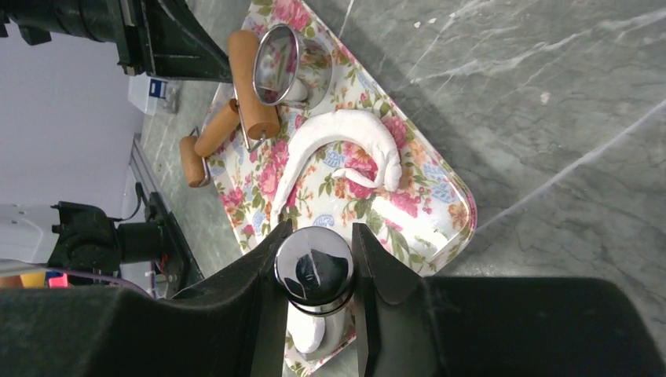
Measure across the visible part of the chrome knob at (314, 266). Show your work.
True span ≈ 2.7 cm
Endpoints: (314, 227), (314, 315)
Span in the image = 315 − 227 = 88 px
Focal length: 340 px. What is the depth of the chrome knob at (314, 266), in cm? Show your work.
Depth = focal length × true span ÷ span in the image = 340 × 2.7 ÷ 88 = 10.4 cm
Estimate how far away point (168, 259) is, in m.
0.524
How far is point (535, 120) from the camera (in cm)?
16.4
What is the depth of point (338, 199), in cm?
25.6
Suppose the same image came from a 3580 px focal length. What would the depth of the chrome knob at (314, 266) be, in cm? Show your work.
Depth = focal length × true span ÷ span in the image = 3580 × 2.7 ÷ 88 = 109.8 cm
